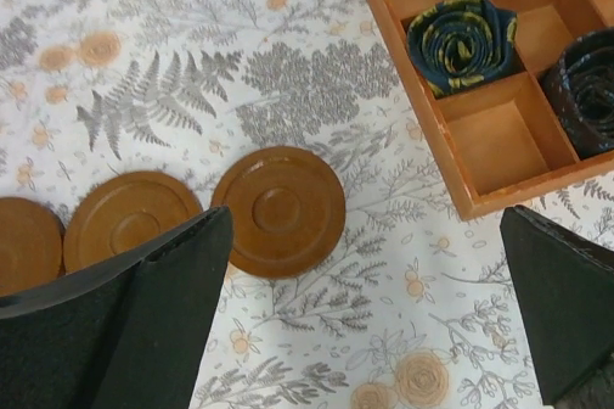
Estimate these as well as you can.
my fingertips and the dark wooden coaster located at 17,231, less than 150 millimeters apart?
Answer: No
